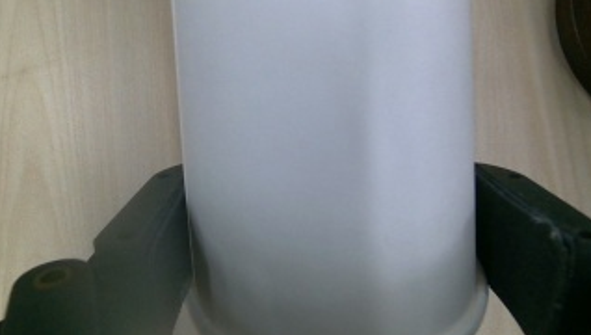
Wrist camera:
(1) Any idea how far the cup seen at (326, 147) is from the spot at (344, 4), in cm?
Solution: 2.1
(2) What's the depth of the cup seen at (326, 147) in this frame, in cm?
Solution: 6.3
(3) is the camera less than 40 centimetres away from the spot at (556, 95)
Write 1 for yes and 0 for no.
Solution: 1
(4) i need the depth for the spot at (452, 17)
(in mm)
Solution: 66
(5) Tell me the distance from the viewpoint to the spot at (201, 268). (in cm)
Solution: 7.8
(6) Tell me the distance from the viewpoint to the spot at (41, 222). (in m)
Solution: 0.170
